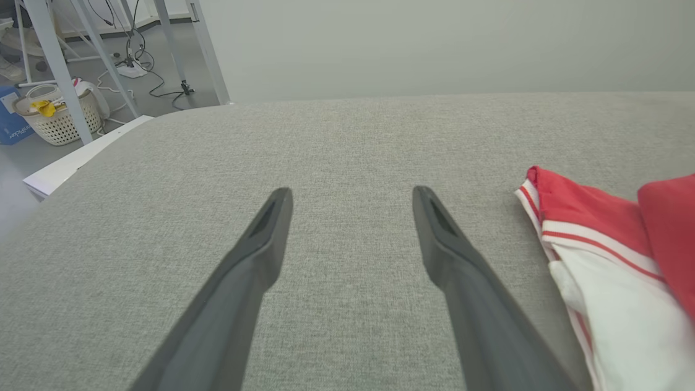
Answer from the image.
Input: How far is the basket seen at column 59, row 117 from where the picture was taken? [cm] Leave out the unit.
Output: 95.5
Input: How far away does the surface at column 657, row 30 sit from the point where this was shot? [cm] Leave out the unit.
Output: 46.5
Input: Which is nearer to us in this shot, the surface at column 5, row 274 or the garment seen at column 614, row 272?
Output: garment seen at column 614, row 272
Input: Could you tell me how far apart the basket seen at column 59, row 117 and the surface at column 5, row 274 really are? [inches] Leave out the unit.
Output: 43.1
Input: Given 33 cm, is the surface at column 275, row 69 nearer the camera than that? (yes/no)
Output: no
